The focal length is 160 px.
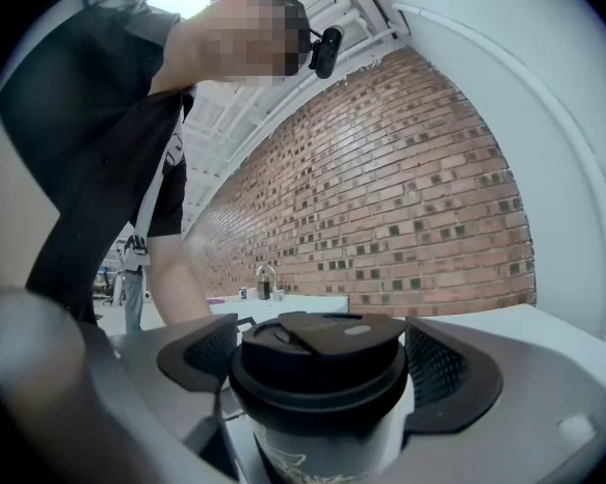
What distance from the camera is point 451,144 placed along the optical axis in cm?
44.4

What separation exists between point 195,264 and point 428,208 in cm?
407.1

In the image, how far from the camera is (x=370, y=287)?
26.39 inches

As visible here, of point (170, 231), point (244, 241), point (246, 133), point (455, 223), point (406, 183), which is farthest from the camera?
point (246, 133)

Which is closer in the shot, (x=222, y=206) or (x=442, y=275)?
(x=442, y=275)

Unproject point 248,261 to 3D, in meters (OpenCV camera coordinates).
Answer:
(-0.514, 0.181, 1.460)

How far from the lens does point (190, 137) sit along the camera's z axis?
1.629m

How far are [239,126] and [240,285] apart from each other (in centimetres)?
192.5

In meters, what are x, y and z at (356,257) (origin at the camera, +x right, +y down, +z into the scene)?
(0.258, 0.074, 0.737)

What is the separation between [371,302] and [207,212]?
3320 millimetres

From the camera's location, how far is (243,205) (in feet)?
5.535

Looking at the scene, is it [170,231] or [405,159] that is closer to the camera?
[170,231]

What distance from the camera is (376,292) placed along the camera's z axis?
2.122 ft

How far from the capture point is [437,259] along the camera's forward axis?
48.8cm

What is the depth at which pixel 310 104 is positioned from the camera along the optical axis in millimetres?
1127

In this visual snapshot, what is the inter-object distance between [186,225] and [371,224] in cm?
496.4

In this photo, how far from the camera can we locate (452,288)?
433 millimetres

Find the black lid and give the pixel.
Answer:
(319,359)
